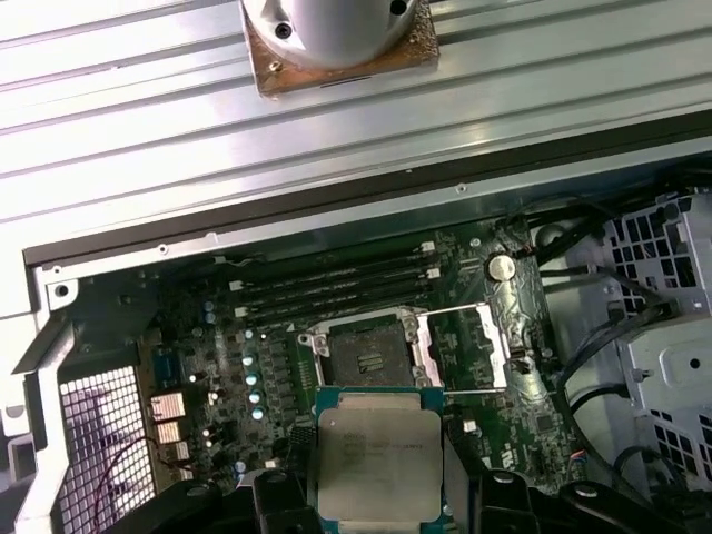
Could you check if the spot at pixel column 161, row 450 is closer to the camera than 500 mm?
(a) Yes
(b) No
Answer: (a) Yes
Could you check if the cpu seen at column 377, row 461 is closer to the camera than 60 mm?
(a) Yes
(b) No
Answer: (b) No
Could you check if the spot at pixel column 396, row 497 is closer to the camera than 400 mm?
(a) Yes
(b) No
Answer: (a) Yes
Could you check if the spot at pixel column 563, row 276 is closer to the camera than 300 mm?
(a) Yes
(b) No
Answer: (b) No
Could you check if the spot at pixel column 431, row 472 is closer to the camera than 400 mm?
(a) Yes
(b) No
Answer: (a) Yes
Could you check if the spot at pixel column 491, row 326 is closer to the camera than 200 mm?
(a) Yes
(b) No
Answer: (b) No
